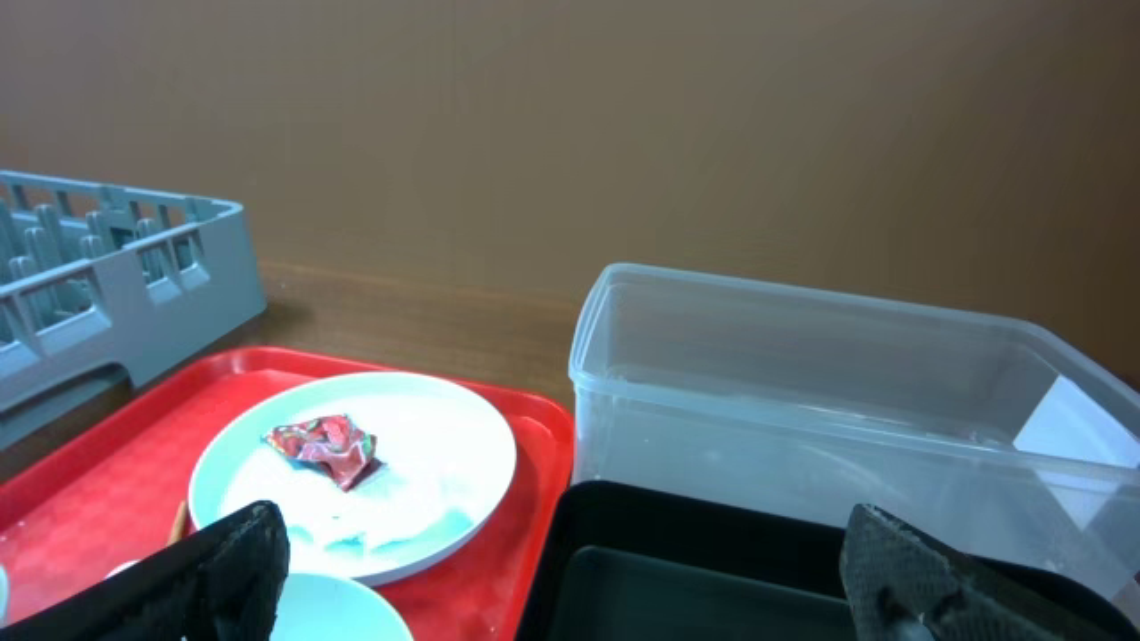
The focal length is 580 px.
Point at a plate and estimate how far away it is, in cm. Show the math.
Location: (424, 501)
Edges: (209, 446), (499, 498)
Span in the image = sqrt((499 - 209)^2 + (498 - 446)^2) = 295 px
Real span: about 17.9 cm
Depth = focal length * real span / span in the image = 580 * 17.9 / 295 = 35.2 cm
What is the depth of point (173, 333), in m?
0.46
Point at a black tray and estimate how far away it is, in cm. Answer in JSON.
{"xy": [667, 567], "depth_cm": 31.8}
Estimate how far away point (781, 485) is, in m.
0.30
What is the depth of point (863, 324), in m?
0.42
